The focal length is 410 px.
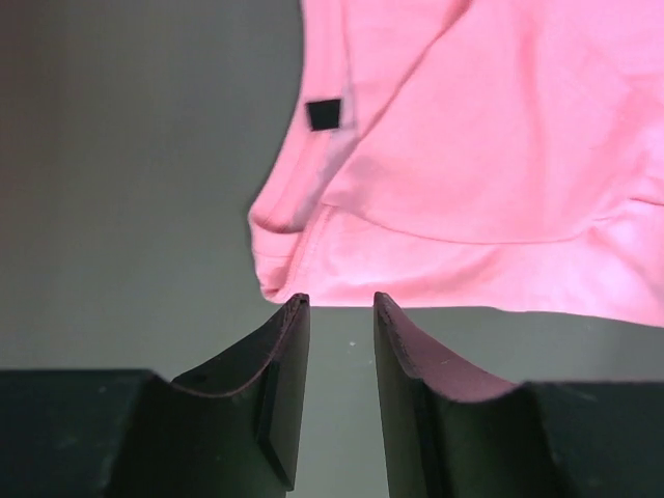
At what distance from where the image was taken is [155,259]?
22.8cm

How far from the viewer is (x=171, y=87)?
205 millimetres

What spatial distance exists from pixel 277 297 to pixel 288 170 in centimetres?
7.4

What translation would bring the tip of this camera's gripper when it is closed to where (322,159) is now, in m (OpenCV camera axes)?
(-0.010, -0.071, 0.082)

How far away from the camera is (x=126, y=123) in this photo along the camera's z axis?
8.08 inches

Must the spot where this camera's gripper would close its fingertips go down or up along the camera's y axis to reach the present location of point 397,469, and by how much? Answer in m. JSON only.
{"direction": "down", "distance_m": 0.024}

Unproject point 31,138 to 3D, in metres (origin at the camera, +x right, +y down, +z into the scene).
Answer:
(-0.150, -0.055, 0.197)

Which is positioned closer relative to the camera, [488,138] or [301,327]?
[301,327]

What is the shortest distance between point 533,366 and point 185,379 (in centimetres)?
31.8

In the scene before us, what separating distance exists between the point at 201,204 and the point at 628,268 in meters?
0.315

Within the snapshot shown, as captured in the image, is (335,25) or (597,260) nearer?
(335,25)

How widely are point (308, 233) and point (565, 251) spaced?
19.0cm

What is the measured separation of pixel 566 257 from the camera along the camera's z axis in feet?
0.956

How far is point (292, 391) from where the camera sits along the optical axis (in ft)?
0.316

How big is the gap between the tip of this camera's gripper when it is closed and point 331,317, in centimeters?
12.0

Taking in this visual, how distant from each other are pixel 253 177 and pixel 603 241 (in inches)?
10.04

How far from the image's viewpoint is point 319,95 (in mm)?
221

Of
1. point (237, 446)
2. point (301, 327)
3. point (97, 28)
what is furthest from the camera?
point (97, 28)

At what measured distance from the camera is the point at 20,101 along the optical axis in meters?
0.192

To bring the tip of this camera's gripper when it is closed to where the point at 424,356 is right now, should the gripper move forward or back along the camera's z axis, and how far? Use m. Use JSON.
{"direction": "back", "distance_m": 0.060}

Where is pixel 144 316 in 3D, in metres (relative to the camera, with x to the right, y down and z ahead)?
(-0.113, 0.039, 0.236)

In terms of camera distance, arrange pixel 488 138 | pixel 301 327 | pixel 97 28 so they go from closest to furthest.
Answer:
1. pixel 301 327
2. pixel 97 28
3. pixel 488 138

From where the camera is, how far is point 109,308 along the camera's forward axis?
230 millimetres

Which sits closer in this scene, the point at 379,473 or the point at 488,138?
the point at 488,138

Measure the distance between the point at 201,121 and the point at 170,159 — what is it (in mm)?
26

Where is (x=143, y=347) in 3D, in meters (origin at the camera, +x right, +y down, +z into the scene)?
(-0.116, 0.058, 0.241)

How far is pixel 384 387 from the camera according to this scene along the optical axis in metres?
0.106
